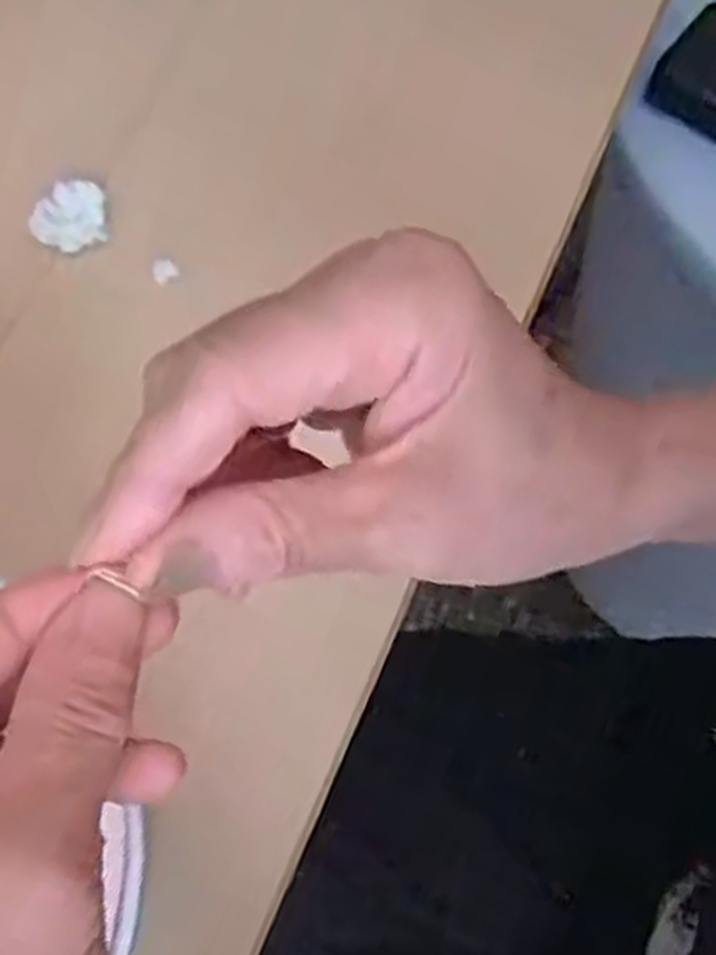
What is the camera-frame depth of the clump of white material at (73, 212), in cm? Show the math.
Edge pixels: (28, 217), (108, 217)
Real span across the view ≈ 3.4 cm
Apparent span = 108 - 28 = 80 px
Focal length ≈ 1030 px
Distance = focal length * real span / apparent span = 1030 * 3.4 / 80 = 43.8 cm
